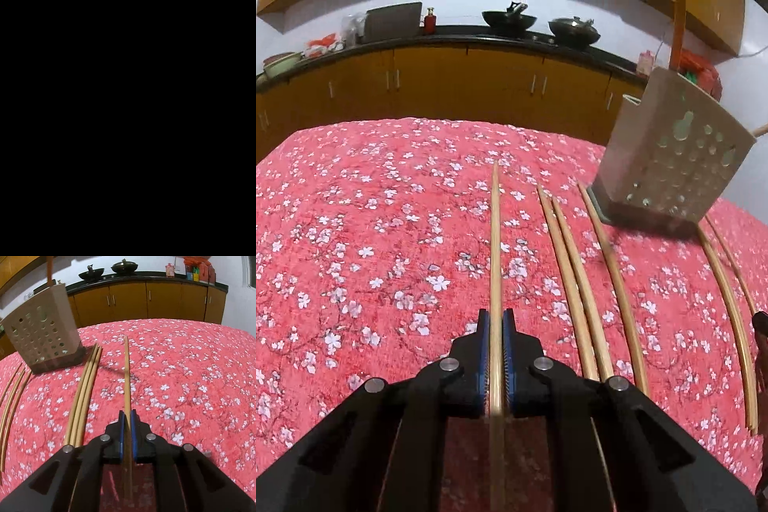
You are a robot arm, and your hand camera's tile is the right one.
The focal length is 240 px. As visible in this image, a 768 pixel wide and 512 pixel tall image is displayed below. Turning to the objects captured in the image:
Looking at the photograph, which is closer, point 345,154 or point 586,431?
point 586,431

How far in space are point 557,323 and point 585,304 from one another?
0.023 metres

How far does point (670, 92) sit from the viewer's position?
10.6 centimetres

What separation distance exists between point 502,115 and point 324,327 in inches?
51.90

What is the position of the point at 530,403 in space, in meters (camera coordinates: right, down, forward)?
(0.006, 0.045, 0.065)

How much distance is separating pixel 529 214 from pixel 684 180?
143mm

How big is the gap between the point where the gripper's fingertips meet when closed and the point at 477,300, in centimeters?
1.6

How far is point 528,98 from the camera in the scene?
108.1 cm

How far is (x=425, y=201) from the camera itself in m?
0.182

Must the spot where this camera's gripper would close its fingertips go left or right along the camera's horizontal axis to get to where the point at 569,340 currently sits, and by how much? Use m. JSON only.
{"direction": "right", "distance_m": 0.042}

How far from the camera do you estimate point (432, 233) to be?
162mm

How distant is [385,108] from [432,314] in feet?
4.532

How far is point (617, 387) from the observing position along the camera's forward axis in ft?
0.214

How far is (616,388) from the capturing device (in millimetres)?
65

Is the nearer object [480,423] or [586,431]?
[586,431]

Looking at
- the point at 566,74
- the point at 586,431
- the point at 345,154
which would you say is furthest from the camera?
the point at 566,74

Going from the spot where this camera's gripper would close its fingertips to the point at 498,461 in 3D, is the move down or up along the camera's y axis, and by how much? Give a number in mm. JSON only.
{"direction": "down", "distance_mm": 58}

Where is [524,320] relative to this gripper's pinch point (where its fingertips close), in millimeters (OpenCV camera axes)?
(16, 2, 4)

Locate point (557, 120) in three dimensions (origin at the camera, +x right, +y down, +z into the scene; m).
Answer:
(0.266, -0.750, 1.193)

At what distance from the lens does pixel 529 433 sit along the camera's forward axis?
9.5 cm

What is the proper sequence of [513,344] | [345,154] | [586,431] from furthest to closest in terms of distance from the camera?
[345,154]
[513,344]
[586,431]

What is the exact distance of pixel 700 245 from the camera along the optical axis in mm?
223

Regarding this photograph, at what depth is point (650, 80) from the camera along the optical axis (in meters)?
0.114

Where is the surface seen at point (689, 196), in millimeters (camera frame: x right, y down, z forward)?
(167, -54, 179)

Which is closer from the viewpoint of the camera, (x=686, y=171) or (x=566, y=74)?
(x=686, y=171)

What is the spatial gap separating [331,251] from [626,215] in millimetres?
240

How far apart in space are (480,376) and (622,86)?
58.65 inches
